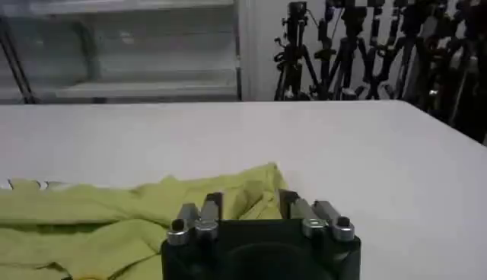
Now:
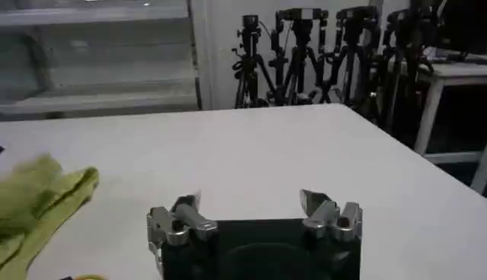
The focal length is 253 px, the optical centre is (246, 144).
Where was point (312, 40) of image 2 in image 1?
[364, 30]
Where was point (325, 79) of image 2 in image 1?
[374, 74]
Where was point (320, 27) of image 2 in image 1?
[374, 16]
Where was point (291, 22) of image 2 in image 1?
[342, 10]
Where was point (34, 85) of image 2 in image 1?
[84, 72]
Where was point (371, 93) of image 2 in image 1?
[431, 91]
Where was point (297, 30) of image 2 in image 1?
[347, 19]
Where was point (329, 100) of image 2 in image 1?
[377, 97]
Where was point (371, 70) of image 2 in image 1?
[432, 64]
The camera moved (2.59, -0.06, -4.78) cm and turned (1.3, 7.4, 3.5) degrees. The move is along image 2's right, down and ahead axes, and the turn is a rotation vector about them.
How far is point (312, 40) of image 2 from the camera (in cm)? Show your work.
Same point in image 1: (364, 30)
Lens distortion: small
With the camera's turn undone = (364, 30) rotated by (-1.3, -7.4, -3.5) degrees = (319, 36)
Shift in x = 319 - 312 = 7 px, too small to triangulate
Estimated depth ≈ 150.6 cm
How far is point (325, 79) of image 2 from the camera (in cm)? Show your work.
Same point in image 1: (374, 74)
Lens distortion: small
With the camera's turn undone = (374, 74) rotated by (-1.3, -7.4, -3.5) degrees = (331, 77)
Shift in x = 331 - 325 = 6 px, too small to triangulate
Estimated depth ≈ 148.2 cm
